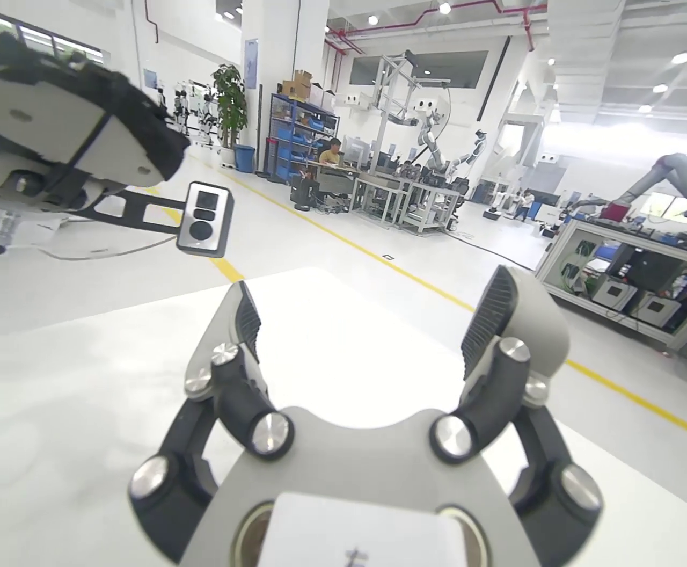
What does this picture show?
A two-fingered gripper is held over a white surface in a bright robotics workshop, with robot arms, workbenches, shelves and a few people in the background.
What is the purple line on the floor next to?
The line on the floor is yellow, not purple, and it runs past the white surface in front of the gripper.
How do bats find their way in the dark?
Many bats make high-pitched sounds and listen for the echoes.
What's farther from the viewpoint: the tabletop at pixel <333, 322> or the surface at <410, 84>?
surface at <410, 84>
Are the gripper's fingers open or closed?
Open
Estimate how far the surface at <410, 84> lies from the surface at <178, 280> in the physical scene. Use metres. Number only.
4.34
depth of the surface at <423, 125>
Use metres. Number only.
3.58
